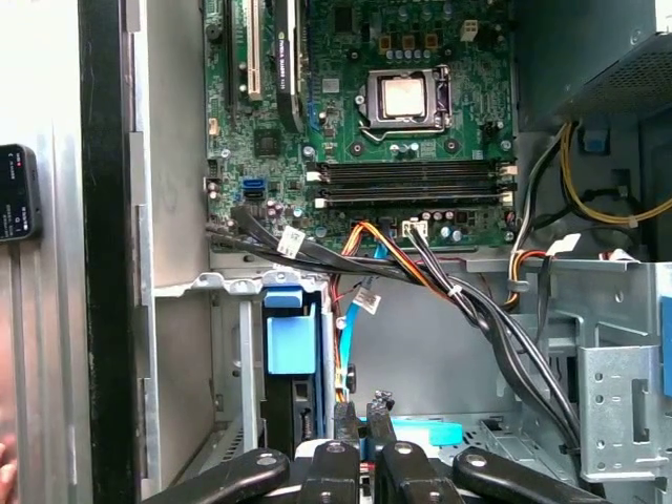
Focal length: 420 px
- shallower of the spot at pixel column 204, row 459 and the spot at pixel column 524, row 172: spot at pixel column 204, row 459
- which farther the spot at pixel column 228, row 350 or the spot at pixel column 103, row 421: spot at pixel column 228, row 350
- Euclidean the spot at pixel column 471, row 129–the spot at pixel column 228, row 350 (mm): 267
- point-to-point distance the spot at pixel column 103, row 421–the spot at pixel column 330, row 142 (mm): 243
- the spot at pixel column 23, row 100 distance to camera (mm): 349
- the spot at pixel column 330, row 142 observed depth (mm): 330
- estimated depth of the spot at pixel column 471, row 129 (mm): 330
